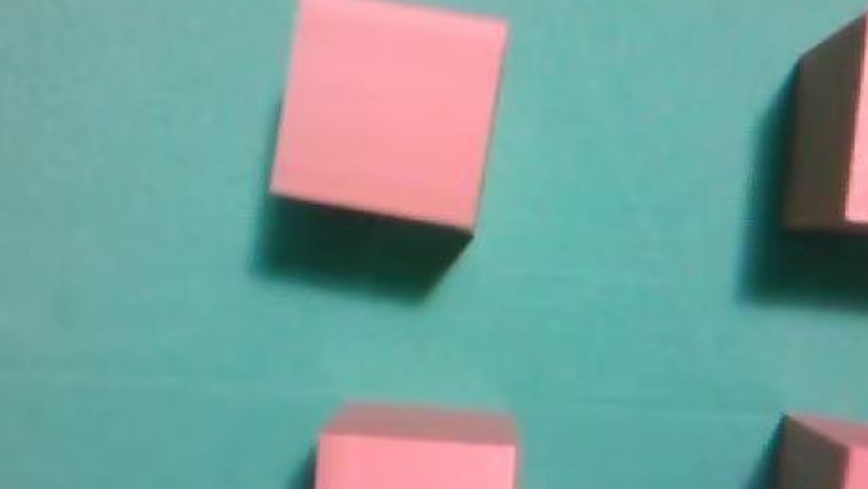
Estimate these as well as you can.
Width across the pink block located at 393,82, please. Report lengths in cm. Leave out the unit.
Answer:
3.0
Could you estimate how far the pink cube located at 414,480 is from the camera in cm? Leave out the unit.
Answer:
13.6
